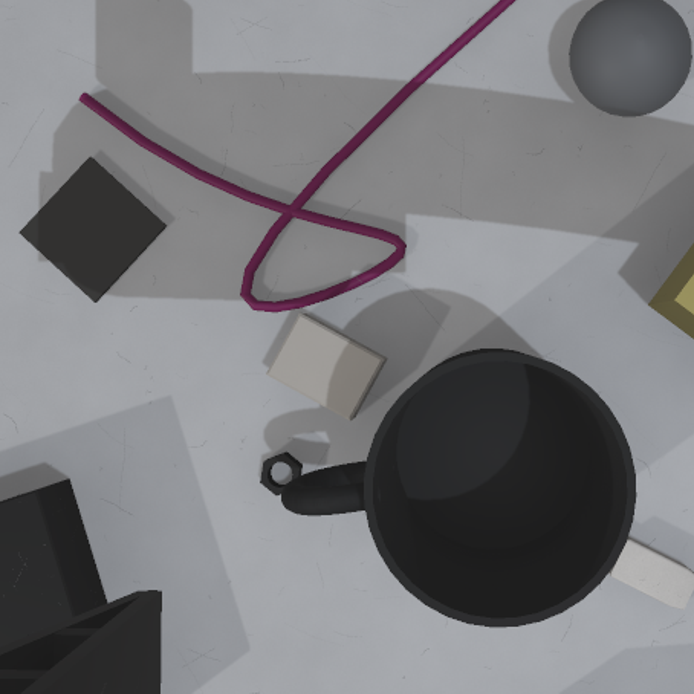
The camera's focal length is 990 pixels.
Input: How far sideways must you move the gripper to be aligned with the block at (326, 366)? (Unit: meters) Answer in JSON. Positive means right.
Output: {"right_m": -0.063}
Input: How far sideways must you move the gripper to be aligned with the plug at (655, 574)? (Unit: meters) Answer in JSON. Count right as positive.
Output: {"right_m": 0.078}
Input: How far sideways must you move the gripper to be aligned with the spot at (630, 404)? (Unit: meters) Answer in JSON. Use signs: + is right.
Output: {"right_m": 0.070}
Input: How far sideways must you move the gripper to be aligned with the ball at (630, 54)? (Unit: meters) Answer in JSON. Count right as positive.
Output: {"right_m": 0.062}
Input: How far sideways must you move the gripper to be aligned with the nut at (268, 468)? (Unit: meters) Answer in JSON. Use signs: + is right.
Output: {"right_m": -0.089}
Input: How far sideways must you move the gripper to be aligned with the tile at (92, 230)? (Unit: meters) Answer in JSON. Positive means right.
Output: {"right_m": -0.170}
